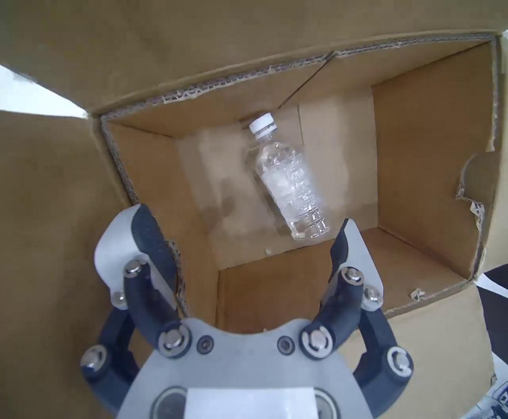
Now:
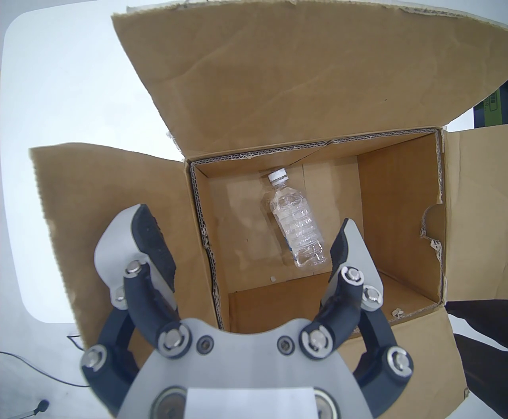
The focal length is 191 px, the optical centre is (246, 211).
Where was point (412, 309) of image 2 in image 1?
[435, 288]
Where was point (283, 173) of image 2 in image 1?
[269, 120]
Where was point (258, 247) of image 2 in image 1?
[247, 217]
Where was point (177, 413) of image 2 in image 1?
on the gripper
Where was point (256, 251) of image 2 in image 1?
[246, 223]
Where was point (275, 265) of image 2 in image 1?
[269, 236]
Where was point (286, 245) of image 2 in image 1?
[279, 214]
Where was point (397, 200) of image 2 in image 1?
[427, 146]
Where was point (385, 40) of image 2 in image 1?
out of view
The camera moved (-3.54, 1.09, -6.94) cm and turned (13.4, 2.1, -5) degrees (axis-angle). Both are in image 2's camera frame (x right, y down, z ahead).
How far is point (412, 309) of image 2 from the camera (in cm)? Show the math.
Match in image 1: (435, 288)
Lens distortion: too large to triangulate
Depth ≈ 24.1 cm
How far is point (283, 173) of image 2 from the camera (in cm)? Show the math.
Match in image 1: (269, 120)
Lens distortion: small
Corrected for the turn = (269, 120) rotated by (-13.4, -2.1, 5) degrees = (266, 172)
Parallax in x = 266 − 283 = -17 px
Pixels from centre = 266 − 246 = 20 px
Depth = (focal length × move right − pixels from centre × move ahead) ÷ parallax = (191 × (-3.54) − 20 × (-6.94)) ÷ (-17) = (-676.14 − (-138.8)) ÷ (-17) = -537.34 ÷ (-17) = 31.6 cm
